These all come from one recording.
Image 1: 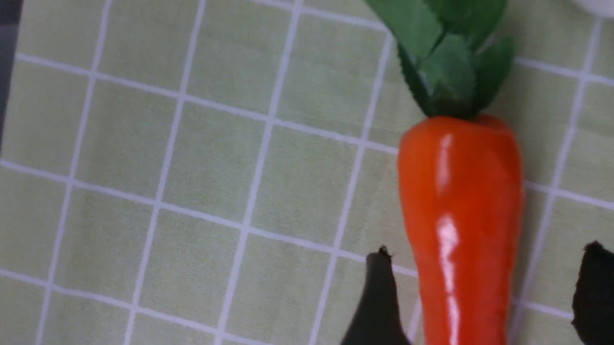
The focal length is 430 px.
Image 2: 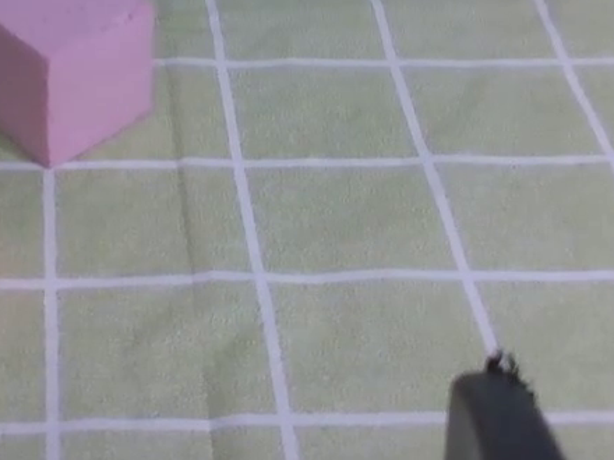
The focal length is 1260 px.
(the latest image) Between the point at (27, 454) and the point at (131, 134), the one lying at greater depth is the point at (131, 134).
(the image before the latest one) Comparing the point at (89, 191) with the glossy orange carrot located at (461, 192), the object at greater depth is the point at (89, 191).
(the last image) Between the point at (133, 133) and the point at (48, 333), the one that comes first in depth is the point at (48, 333).
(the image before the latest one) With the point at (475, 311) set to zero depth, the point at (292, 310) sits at 3.0 cm.
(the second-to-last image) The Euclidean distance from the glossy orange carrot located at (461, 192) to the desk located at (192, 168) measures 11.9 cm.
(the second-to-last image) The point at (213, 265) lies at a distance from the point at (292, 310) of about 4.3 cm.
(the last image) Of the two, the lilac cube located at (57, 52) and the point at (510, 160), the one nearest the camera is the lilac cube located at (57, 52).
